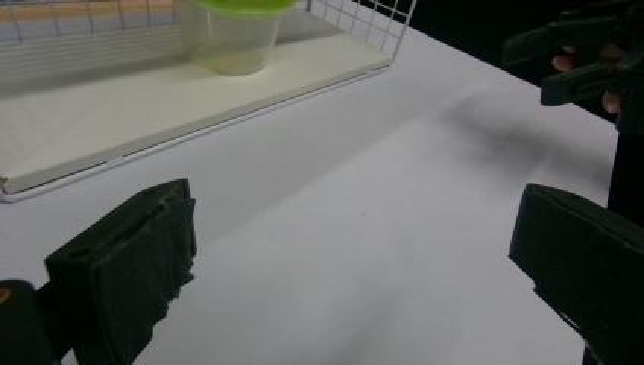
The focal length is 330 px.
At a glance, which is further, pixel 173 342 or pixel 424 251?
pixel 424 251

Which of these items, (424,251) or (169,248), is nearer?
(169,248)

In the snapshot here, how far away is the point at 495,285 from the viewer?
0.204 m

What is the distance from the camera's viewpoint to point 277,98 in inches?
11.47

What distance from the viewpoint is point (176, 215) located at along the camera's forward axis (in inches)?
3.05

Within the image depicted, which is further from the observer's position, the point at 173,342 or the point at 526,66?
the point at 526,66

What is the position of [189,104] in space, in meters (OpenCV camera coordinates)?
(-0.101, -0.060, 0.249)

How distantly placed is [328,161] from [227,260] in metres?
0.114

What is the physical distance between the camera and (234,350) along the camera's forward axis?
14.5cm

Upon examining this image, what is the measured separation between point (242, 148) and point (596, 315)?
0.721 ft

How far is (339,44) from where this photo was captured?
15.94 inches

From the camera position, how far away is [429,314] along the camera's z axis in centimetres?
18.0

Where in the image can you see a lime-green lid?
(242, 3)

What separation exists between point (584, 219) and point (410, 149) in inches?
9.04

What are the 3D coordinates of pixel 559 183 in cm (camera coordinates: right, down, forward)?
(22.5, 0.0, 31.1)

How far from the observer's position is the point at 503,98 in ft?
1.432

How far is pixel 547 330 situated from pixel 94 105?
0.318 metres

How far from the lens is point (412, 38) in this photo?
1.776 ft
